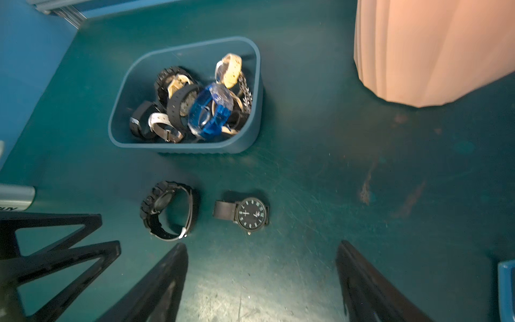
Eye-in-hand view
Hey, is the black watch near (247,211) within 2 inches of your fingertips right now? Return a boolean.
False

Hey, is the blue-grey storage box near (197,56) within 30 inches of your fingertips right now? Return a boolean.
True

